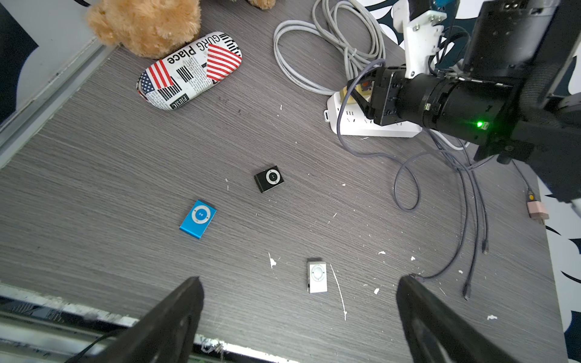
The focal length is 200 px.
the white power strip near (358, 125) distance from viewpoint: 383 mm
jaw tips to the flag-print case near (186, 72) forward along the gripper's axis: 253 mm
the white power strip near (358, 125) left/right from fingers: right: 117 mm
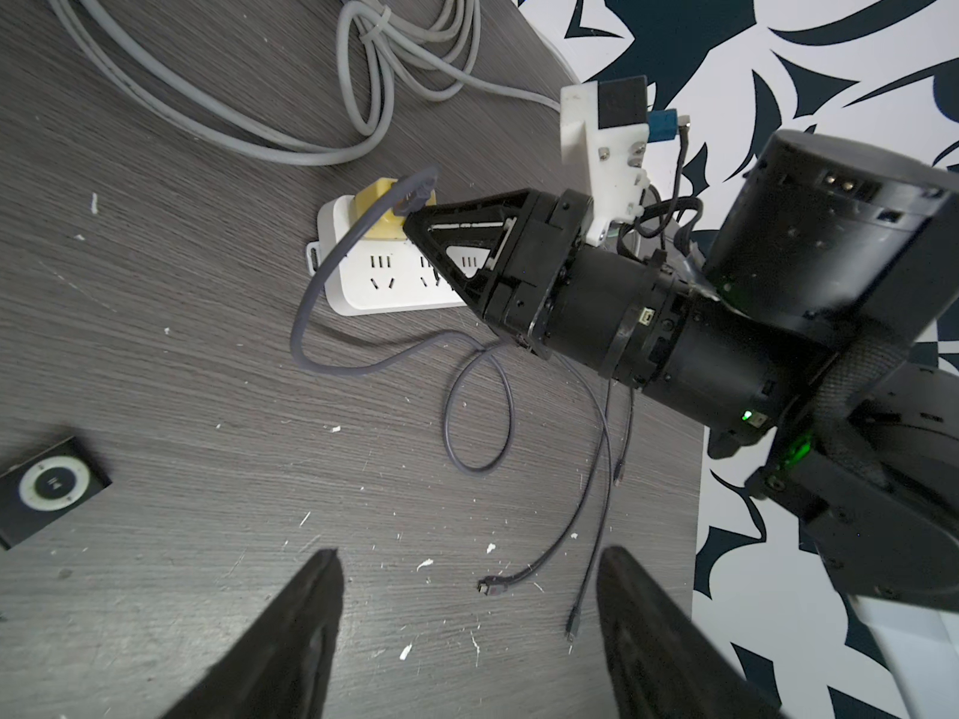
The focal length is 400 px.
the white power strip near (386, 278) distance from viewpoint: 281 mm
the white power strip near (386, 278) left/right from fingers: left: 53 mm
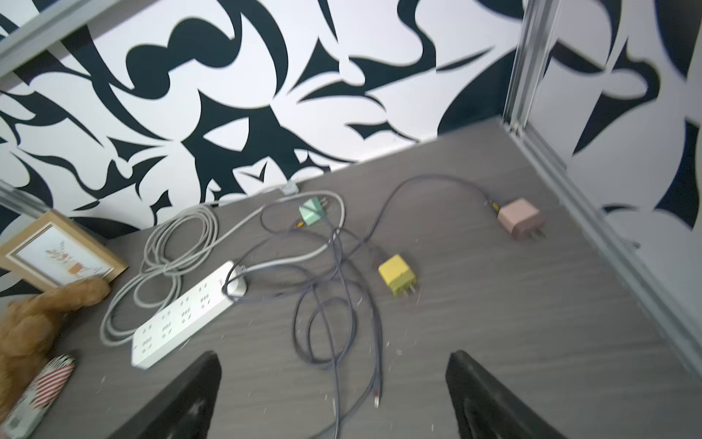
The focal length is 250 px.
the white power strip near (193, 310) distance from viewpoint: 440 mm
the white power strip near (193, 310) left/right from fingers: left: 261 mm
